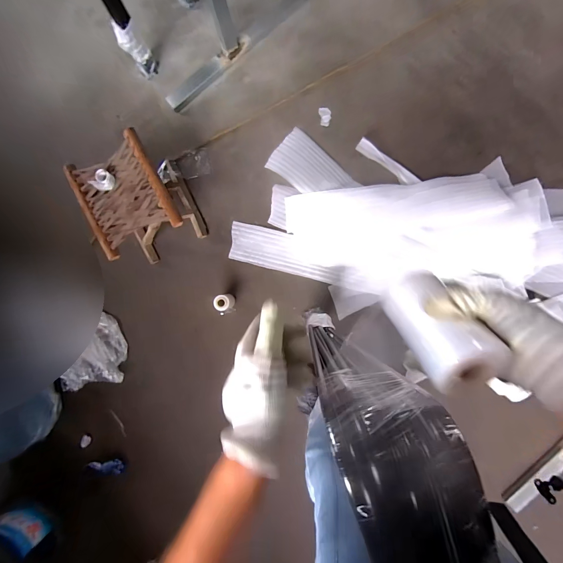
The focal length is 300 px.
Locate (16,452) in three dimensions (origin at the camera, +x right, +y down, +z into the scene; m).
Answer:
(-0.917, 0.590, 1.038)

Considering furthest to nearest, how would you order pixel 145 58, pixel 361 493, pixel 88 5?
1. pixel 88 5
2. pixel 145 58
3. pixel 361 493

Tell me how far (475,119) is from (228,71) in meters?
0.865

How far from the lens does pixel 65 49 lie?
4.501 feet

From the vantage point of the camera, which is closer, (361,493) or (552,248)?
(361,493)

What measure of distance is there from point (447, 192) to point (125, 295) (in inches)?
47.35

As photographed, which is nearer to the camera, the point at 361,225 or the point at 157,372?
the point at 361,225

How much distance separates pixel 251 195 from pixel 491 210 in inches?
32.36

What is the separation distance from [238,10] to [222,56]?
159mm

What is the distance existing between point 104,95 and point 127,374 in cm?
100.6

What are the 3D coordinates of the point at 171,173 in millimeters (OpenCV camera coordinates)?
(-390, -382, 1066)

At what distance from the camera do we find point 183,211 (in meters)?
1.088

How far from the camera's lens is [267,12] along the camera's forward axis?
1.051 m

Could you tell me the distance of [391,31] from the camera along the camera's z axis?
101.3cm

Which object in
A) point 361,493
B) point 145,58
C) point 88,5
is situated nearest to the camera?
point 361,493

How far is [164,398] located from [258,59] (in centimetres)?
131.6

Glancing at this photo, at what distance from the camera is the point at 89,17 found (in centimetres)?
115.5

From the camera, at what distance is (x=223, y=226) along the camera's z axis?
109.1 cm

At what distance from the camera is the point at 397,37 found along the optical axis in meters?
0.970

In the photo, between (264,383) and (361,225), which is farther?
(361,225)

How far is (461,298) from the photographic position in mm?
242

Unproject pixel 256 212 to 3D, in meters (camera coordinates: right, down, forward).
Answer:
(-0.089, -0.250, 1.086)

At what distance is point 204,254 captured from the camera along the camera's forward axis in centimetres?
109.4
